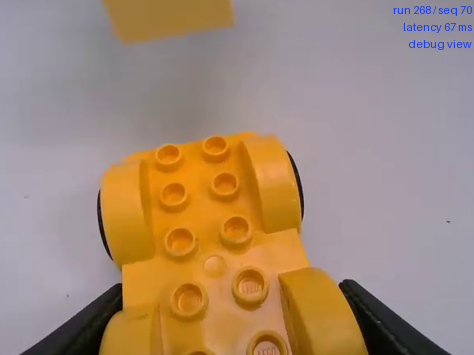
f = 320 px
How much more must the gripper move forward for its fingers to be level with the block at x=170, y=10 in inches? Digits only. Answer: 1.0
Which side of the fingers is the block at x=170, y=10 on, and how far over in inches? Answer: left by 0.7
